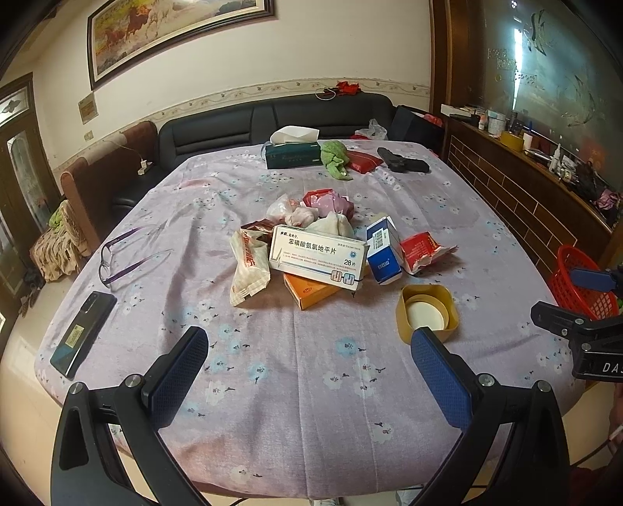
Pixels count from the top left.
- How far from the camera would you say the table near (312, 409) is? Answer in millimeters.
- around 186 mm
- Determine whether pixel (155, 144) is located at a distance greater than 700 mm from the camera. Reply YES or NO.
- YES
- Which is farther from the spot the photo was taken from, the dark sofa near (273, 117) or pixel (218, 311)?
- the dark sofa near (273, 117)
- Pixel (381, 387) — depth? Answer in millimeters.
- around 198 mm
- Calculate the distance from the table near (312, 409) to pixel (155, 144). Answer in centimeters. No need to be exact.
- around 212 cm
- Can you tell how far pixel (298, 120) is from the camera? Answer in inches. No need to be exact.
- around 55 in
